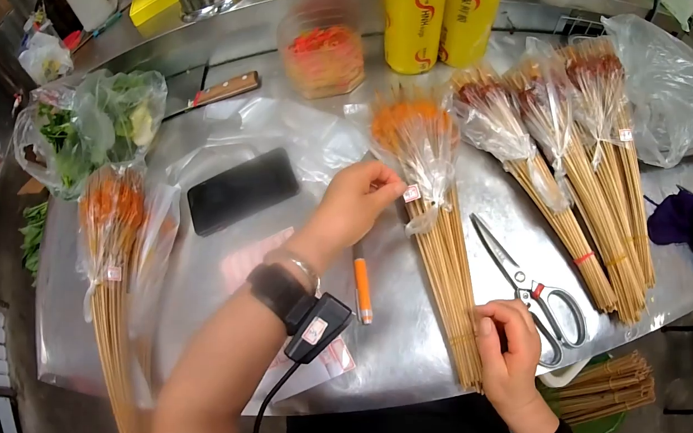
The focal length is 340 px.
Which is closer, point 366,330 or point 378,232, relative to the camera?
point 366,330

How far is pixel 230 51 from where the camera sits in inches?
23.05

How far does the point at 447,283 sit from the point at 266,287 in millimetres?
198

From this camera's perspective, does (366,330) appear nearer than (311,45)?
Yes

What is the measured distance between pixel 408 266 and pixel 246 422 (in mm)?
310

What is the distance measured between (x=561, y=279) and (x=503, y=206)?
0.128m

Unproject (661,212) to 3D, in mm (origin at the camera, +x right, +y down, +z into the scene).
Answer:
(488, -7, 367)

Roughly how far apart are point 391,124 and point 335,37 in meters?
0.197

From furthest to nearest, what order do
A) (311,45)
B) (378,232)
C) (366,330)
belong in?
(311,45), (378,232), (366,330)

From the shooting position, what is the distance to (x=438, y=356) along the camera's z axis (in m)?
0.366

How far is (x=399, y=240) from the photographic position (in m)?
0.430

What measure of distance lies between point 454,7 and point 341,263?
0.388 m

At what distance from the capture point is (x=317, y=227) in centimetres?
31.6

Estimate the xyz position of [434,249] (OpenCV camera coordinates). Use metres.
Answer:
(0.100, 0.038, 0.380)

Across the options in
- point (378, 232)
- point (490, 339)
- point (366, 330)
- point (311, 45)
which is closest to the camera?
point (490, 339)

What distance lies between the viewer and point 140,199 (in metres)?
0.435

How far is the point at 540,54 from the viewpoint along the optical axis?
38.7 cm

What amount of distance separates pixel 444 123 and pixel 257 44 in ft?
1.292

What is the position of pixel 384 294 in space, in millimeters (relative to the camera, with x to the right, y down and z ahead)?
(44, 94, 402)

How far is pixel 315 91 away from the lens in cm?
49.8

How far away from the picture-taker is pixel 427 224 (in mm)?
379

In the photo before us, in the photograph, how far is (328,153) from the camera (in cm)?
48.3
